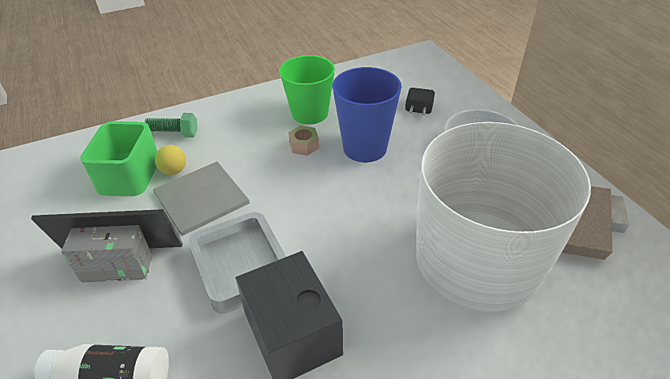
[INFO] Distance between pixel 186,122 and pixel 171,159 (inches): 3
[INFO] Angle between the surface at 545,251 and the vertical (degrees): 2
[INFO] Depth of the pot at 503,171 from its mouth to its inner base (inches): 5
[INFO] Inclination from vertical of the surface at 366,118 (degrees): 7
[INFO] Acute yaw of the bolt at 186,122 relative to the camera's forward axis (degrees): 86
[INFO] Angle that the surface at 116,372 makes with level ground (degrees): 30
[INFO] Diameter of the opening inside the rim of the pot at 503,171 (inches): 6
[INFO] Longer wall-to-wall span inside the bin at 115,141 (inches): 3
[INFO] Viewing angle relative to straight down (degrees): 46
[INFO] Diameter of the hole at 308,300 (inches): 1
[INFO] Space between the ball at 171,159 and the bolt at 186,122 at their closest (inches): 2
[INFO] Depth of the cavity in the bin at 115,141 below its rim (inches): 2
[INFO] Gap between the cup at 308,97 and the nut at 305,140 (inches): 1
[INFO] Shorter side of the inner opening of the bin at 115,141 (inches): 2
